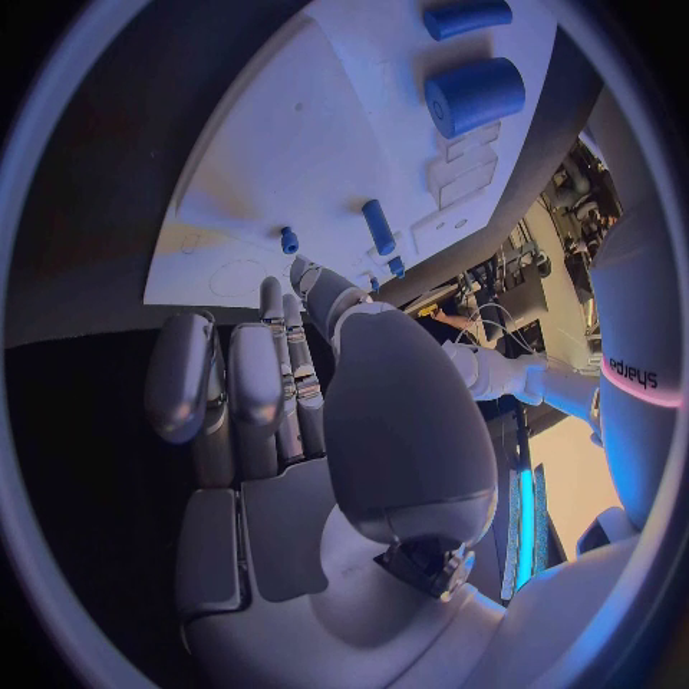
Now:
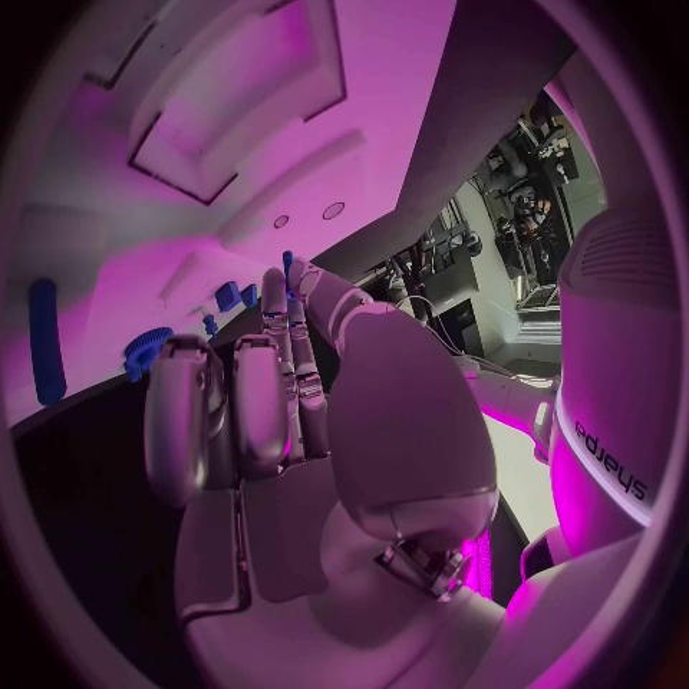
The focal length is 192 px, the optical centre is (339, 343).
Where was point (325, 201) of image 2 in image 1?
[458, 218]
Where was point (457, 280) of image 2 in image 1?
[527, 298]
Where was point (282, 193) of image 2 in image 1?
[447, 210]
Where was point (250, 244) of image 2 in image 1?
[421, 234]
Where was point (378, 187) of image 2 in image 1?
[480, 212]
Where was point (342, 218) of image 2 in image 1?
[458, 229]
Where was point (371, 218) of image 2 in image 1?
[470, 232]
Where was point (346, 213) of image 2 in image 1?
[462, 226]
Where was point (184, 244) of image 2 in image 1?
[400, 223]
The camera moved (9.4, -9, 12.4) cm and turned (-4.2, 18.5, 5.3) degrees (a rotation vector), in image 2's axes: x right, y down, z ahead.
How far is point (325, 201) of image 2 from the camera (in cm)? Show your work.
Match in image 1: (458, 218)
Lens distortion: too large to triangulate
Depth by eye ≈ 13.9 cm
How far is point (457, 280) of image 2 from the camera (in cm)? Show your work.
Match in image 1: (527, 298)
Lens distortion: too large to triangulate
Depth by eye ≈ 129.4 cm
